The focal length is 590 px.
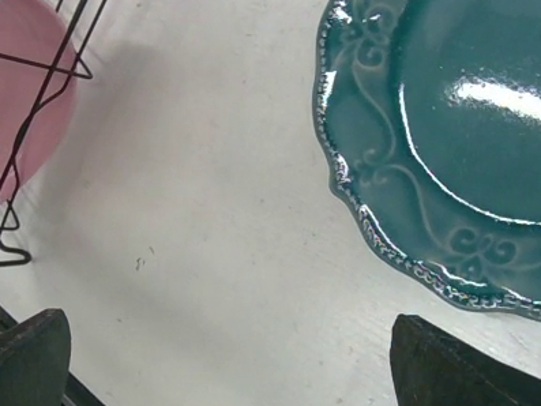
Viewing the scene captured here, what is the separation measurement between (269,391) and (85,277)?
0.587 feet

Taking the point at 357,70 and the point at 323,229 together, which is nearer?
the point at 357,70

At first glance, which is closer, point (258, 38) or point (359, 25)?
point (359, 25)

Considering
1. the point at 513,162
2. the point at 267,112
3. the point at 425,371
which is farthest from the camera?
the point at 267,112

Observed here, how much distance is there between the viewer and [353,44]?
0.28 metres

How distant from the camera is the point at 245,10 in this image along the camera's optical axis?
0.35 m

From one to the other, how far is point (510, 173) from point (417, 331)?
14.6cm

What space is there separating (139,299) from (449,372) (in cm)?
31.2

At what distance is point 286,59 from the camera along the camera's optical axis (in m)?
0.33

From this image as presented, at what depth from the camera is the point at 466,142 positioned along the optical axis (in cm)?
26.3

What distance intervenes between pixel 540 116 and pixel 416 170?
5.4 centimetres

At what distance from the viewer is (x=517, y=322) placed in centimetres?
25.2

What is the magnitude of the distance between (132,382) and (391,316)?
198mm

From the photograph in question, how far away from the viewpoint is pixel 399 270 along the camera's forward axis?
26.0 cm

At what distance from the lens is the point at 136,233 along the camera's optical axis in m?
0.40

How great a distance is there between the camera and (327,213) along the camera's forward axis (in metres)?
0.31

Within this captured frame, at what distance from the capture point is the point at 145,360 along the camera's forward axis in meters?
0.39

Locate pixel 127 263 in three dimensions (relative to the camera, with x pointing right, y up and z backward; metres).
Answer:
(-0.099, -0.042, -0.401)

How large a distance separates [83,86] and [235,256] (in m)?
0.19

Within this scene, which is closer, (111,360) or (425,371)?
(425,371)

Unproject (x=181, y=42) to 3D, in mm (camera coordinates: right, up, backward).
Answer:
(-57, 101, -382)

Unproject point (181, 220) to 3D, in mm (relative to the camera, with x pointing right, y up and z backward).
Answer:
(-56, -11, -372)

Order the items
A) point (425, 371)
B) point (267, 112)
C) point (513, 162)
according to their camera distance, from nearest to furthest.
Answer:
point (425, 371), point (513, 162), point (267, 112)
